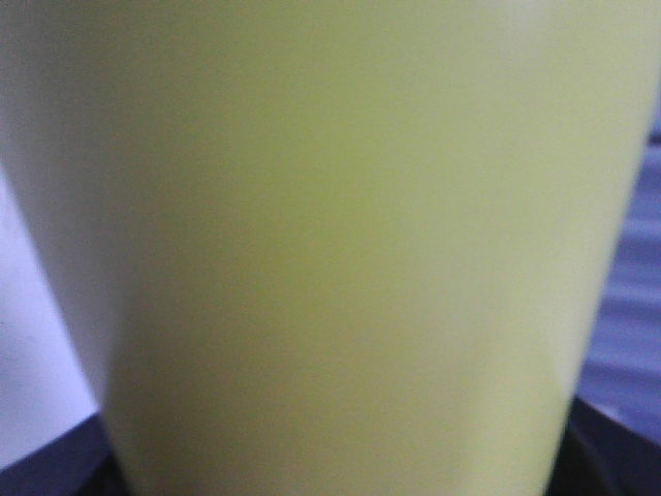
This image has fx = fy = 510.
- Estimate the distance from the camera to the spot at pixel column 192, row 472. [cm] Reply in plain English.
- Estimated at 6.0 cm.
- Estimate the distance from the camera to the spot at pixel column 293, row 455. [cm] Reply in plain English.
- Estimated at 5.4 cm.
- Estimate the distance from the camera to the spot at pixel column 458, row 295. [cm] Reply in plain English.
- Estimated at 4.8 cm.
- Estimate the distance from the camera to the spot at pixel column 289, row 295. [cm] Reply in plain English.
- Estimated at 4.5 cm.
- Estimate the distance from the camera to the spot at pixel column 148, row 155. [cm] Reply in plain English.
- Estimated at 4.1 cm.
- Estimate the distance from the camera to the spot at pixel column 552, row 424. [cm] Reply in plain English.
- Estimated at 6.3 cm.
